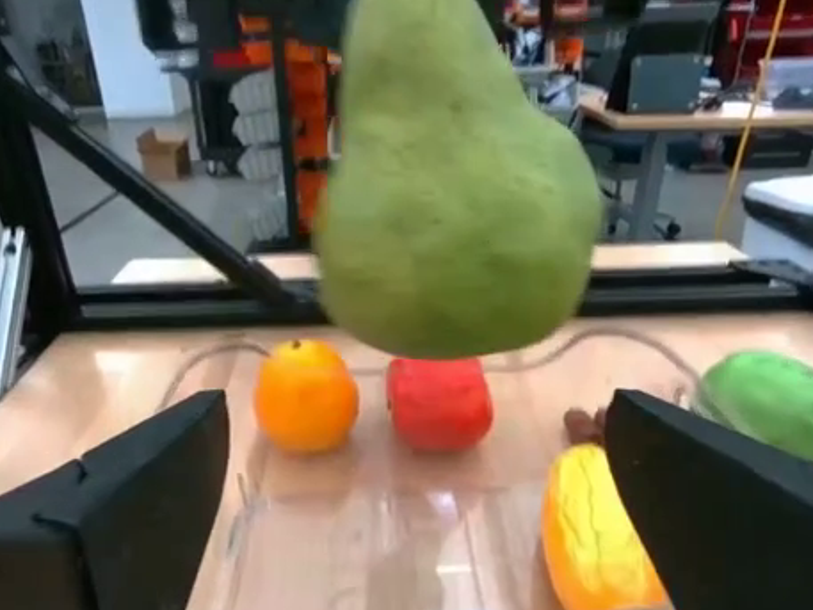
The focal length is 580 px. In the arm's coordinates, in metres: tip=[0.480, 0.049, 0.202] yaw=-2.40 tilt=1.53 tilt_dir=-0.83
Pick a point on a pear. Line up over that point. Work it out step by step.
Pear: pixel (454, 185)
Where the gripper would land: below the image
Offset right in the image ≈ 0.010 m
Offset up in the image ≈ 0.021 m
Image right, in the arm's axes = (cos(yaw), sin(yaw)) = (cos(-2.40), sin(-2.40)) = (-0.737, -0.675)
Image up, in the arm's axes = (-sin(yaw), cos(yaw)) = (0.675, -0.737)
Move = offset right × image right + offset up × image up = 0.010 × (-0.737, -0.675) + 0.021 × (0.675, -0.737) = (0.007, -0.022) m
Target = tip + move = (0.480, 0.049) + (0.007, -0.022) = (0.487, 0.027) m
Distance to move = √(0.007² + (-0.022)²) = 0.023 m
Lined up before the move (within 0.02 m)? 0.023 ≥ 0.02, so no
